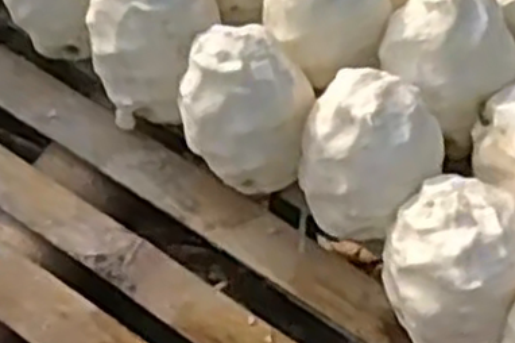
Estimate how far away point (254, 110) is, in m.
0.556
